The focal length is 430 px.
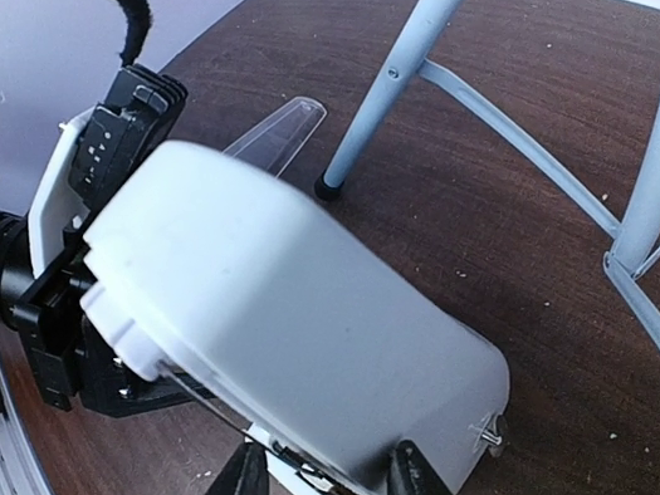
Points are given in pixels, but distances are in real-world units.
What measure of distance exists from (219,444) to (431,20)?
25.3 centimetres

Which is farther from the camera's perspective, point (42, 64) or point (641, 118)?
point (42, 64)

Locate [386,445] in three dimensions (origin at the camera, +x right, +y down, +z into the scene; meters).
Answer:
(0.013, 0.044, 0.087)

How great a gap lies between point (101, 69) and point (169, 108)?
53.1cm

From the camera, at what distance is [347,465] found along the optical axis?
0.079m

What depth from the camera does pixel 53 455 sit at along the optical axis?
27.2 centimetres

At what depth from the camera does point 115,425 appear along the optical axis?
271 mm

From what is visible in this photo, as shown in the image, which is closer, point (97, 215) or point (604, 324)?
point (97, 215)

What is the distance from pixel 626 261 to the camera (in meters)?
0.168

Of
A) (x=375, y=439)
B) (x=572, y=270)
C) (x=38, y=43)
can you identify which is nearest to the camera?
(x=375, y=439)

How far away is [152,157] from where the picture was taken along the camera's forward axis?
71mm

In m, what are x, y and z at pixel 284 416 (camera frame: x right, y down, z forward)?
(-0.007, 0.028, 0.067)

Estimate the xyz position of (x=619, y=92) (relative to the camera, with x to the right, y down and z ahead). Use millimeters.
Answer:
(238, -125, 278)

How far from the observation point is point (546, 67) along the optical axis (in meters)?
0.318

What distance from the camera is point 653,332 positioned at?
5.01 inches

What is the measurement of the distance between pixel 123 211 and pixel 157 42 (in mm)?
641

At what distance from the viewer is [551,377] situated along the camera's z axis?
20.1cm

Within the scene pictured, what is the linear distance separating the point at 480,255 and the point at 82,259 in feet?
0.717

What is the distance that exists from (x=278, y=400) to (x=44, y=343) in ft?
0.403

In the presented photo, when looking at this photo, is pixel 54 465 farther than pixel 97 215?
Yes

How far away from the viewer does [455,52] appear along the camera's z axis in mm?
364

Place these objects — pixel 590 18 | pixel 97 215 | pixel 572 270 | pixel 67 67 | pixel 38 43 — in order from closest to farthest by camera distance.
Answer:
1. pixel 97 215
2. pixel 572 270
3. pixel 590 18
4. pixel 38 43
5. pixel 67 67
